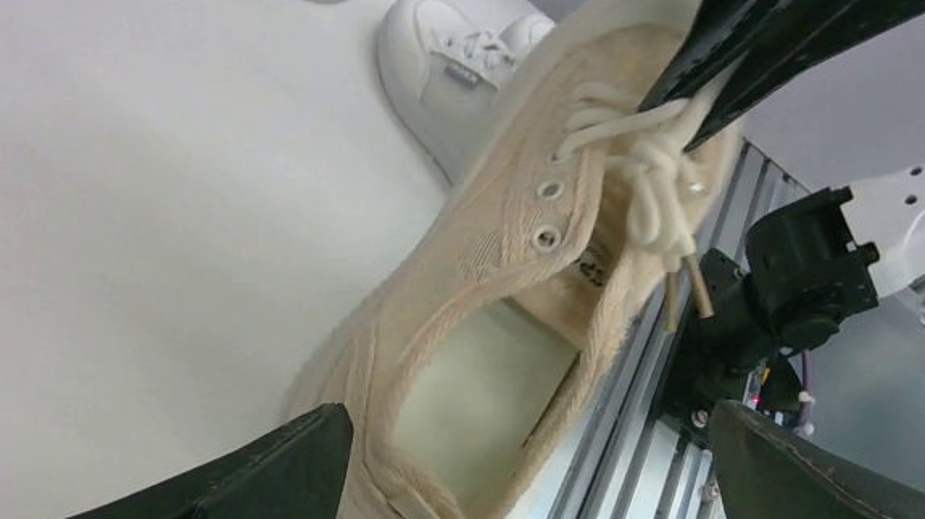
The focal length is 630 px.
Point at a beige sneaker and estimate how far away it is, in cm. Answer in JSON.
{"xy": [481, 348], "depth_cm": 19.0}
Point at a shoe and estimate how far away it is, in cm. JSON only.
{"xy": [445, 66], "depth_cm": 44.6}
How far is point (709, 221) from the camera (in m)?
0.614
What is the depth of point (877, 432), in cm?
58.3
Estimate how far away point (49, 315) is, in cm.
30.0
